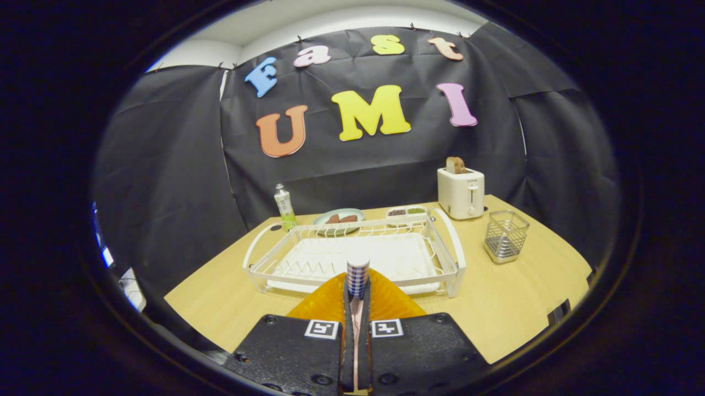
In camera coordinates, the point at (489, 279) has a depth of 24.4 cm.
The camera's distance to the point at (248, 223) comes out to 95.4 cm.
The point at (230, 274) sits 38.3 cm from the camera.
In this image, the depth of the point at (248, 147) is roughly 84.3 cm.
